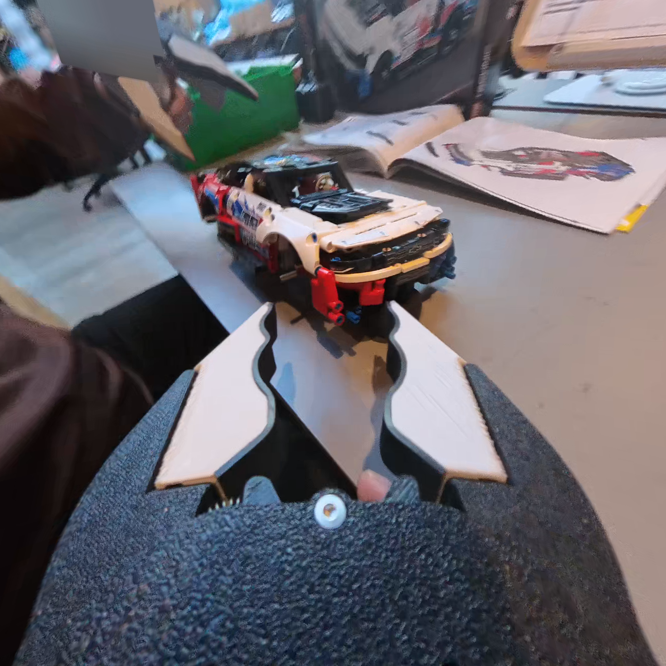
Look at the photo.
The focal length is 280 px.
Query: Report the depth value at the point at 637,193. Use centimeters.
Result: 26.7 centimeters from the camera.
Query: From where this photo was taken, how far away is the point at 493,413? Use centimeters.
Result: That's 7.7 centimeters.
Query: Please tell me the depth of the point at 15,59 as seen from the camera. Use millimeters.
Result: 2889 millimeters, roughly.
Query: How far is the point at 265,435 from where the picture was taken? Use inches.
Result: Around 2.7 inches.
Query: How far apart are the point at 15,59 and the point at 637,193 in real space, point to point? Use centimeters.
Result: It's about 518.3 centimeters.
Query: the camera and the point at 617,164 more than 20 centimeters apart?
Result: yes
